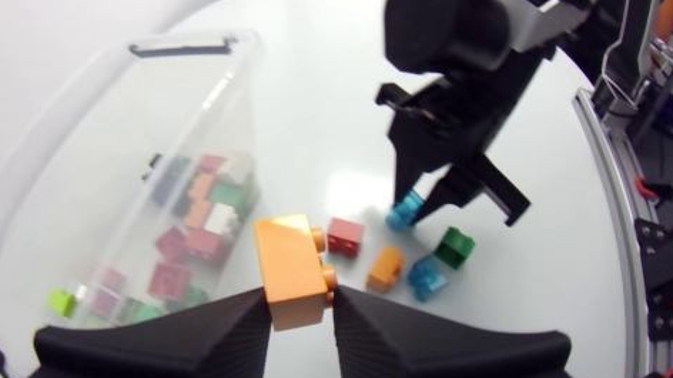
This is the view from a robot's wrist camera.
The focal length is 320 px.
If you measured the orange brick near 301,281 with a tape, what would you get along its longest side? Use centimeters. 3.7 centimeters
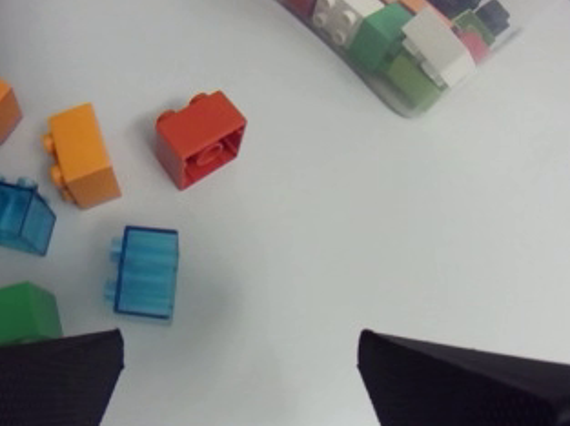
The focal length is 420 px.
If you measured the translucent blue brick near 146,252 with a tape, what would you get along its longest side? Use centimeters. 3.1 centimeters
